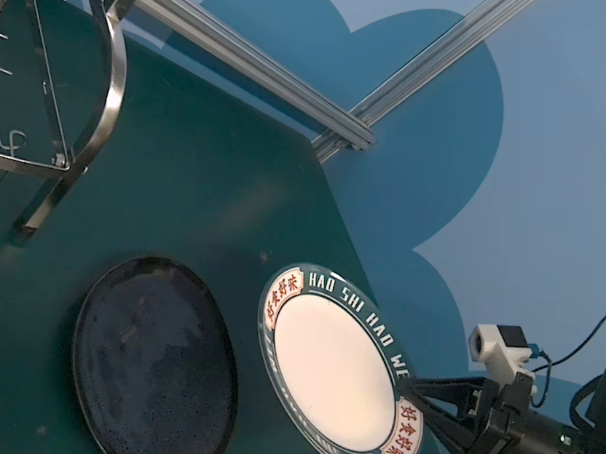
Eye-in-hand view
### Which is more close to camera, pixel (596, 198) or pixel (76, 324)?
The nearer one is pixel (76, 324).

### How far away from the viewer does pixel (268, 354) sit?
About 0.384 meters.

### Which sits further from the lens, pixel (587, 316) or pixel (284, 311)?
Pixel (587, 316) is more distant.

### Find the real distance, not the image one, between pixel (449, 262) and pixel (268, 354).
0.564 meters or so.

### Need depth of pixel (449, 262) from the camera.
Roughly 0.878 meters from the viewpoint.

